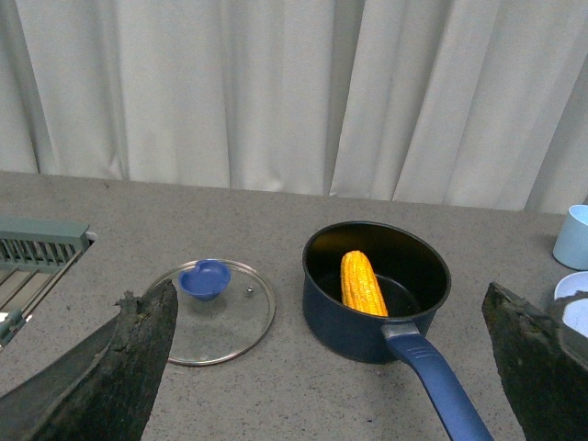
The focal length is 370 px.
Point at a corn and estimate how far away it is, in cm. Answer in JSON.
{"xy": [362, 294], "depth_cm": 40.4}
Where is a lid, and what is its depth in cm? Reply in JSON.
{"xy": [219, 328], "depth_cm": 43.8}
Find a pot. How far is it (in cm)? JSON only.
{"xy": [411, 271], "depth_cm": 48.3}
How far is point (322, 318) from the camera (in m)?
0.406
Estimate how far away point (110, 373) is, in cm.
6.8
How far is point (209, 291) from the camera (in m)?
0.426
